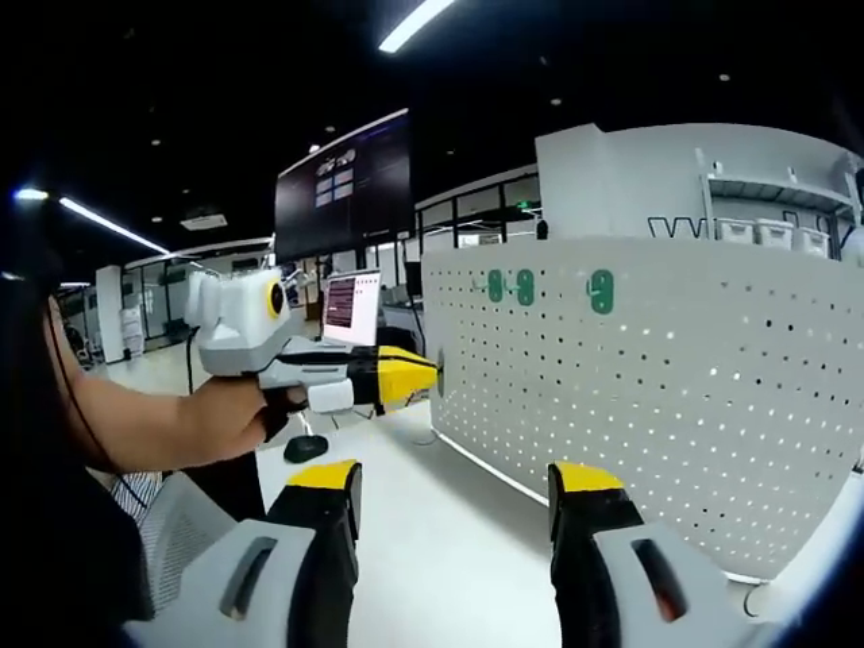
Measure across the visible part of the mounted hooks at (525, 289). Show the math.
Real span ~ 4.6 cm
Edges: (525, 269), (525, 305)
Span in pixels = 305 - 269 = 36 px
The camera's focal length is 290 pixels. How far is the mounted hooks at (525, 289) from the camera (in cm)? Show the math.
Distance = focal length * real span / span in pixels = 290 * 4.6 / 36 = 37.1 cm
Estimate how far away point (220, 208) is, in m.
3.325
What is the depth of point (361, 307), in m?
0.823
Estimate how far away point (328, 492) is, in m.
0.079
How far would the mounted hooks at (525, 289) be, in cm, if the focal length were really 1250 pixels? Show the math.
Distance = focal length * real span / span in pixels = 1250 * 4.6 / 36 = 159.7 cm
